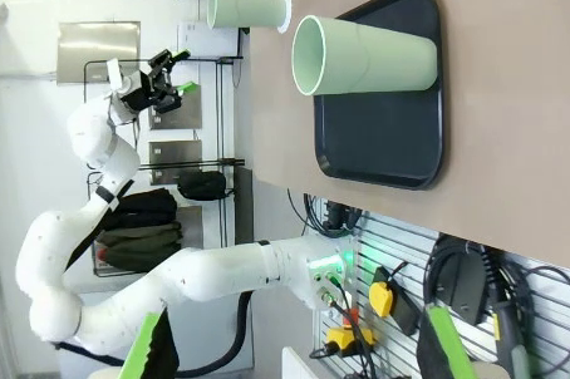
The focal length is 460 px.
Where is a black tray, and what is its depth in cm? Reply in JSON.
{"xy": [374, 138], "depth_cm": 65.4}
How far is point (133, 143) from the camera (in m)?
4.056
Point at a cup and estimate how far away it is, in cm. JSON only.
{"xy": [340, 57], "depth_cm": 44.5}
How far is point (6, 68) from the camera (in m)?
3.696
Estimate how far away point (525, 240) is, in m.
0.407
